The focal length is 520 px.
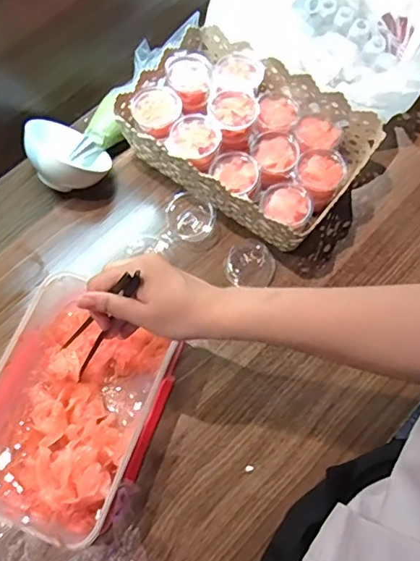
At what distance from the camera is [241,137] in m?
0.664

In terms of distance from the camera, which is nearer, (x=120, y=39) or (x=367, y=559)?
(x=367, y=559)

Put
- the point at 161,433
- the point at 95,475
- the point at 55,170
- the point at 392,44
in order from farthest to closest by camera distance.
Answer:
the point at 392,44
the point at 55,170
the point at 161,433
the point at 95,475

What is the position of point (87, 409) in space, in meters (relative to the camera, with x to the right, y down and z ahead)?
(-0.135, 0.141, 0.561)

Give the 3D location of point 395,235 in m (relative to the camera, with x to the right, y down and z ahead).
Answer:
(0.240, -0.057, 0.671)

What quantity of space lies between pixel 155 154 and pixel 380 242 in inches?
12.16

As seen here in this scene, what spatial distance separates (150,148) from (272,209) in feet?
0.567

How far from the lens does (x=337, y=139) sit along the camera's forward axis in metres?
0.662

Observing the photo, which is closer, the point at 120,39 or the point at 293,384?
the point at 293,384

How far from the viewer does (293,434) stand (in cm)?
57.4

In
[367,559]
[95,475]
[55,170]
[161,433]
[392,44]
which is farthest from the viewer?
[392,44]

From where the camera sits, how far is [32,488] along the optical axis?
20.81 inches

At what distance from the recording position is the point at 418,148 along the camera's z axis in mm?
725

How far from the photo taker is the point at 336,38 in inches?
29.66

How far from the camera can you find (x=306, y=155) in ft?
2.141

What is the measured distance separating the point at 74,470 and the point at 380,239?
45.8 centimetres

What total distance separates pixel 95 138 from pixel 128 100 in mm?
72

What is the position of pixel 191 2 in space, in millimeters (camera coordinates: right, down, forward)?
(-26, -396, 760)

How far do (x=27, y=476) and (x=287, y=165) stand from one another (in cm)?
46.7

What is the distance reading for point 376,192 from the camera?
2.311 ft

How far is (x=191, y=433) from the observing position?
1.896ft

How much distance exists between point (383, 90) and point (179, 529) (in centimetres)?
57.5

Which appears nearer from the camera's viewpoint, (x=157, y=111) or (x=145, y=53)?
(x=157, y=111)
